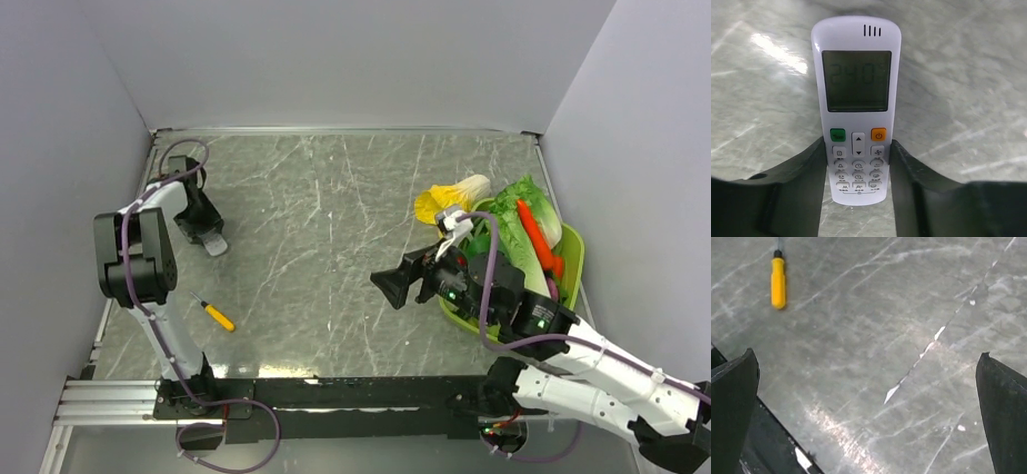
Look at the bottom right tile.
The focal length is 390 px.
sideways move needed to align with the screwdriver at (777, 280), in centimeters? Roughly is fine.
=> 15 centimeters to the left
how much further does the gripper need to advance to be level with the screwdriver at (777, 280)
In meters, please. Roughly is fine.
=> Around 0.32 meters
